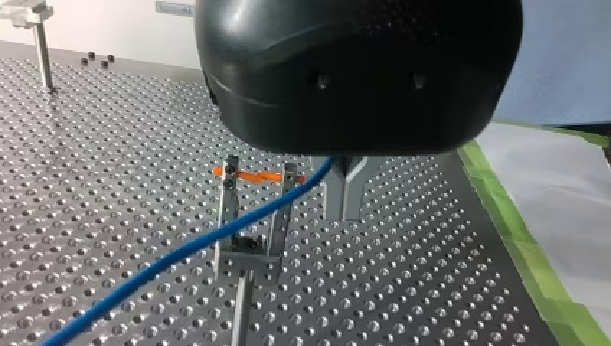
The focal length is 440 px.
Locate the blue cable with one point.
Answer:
(188, 250)

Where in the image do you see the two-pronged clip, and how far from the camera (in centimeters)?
(250, 261), 20.4 centimeters

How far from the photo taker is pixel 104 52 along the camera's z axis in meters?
0.743

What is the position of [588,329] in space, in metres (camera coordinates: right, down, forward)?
(0.236, 0.121, 0.372)

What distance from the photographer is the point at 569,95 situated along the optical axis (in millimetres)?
823

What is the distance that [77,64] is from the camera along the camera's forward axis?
0.661 m

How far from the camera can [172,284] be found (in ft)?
1.105

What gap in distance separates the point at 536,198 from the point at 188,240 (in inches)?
17.08

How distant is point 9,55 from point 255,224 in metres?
0.510

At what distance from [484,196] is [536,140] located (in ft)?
0.881

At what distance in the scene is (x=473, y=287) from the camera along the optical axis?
39.1 centimetres

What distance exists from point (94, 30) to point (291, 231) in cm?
55.1

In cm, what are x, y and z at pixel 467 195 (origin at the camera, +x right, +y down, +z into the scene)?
(18.9, 1.1, 52.9)

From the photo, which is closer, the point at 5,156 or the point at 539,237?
the point at 5,156

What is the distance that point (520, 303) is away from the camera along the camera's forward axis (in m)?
0.385

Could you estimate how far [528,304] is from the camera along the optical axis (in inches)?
15.17

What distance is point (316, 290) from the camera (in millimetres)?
356

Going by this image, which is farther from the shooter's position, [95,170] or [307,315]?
[95,170]

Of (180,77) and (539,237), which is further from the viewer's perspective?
(180,77)
